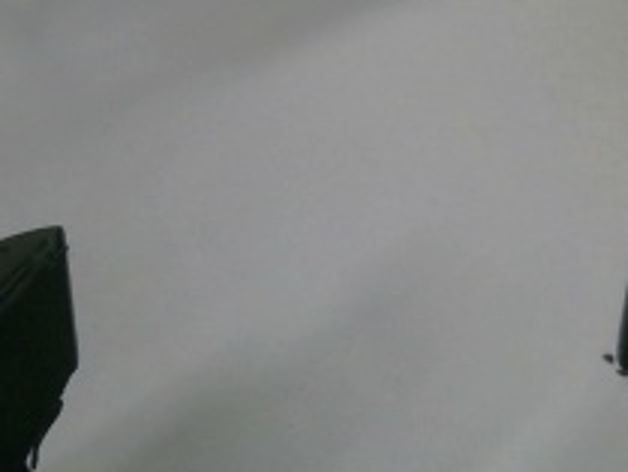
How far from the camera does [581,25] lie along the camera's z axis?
228 millimetres

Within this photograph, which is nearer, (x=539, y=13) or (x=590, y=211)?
(x=590, y=211)

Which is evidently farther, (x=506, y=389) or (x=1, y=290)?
(x=506, y=389)

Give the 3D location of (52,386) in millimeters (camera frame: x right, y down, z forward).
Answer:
(-34, 20, 83)

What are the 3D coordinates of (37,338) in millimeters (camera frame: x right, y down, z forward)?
(-34, 13, 79)

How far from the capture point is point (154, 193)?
164mm

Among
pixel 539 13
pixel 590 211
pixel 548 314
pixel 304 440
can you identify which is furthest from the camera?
pixel 539 13

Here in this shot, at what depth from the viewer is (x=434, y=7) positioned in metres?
0.224

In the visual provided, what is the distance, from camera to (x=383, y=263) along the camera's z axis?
0.161 meters

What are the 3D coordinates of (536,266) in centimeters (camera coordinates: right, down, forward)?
(5.5, 0.7, 16.7)

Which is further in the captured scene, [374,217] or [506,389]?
[374,217]

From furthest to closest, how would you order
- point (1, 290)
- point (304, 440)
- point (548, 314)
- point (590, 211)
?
point (590, 211) > point (548, 314) > point (304, 440) > point (1, 290)

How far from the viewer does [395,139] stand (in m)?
0.185

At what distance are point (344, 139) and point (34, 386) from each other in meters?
0.121

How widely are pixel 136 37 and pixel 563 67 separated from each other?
0.136m

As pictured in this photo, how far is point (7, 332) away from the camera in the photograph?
0.073 metres

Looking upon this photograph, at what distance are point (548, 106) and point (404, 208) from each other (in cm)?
6.5

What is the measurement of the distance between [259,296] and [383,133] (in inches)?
2.52

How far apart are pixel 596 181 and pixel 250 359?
0.363ft

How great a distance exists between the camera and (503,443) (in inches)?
5.48

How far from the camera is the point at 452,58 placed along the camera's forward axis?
0.209 metres

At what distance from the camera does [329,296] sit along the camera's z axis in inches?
6.05
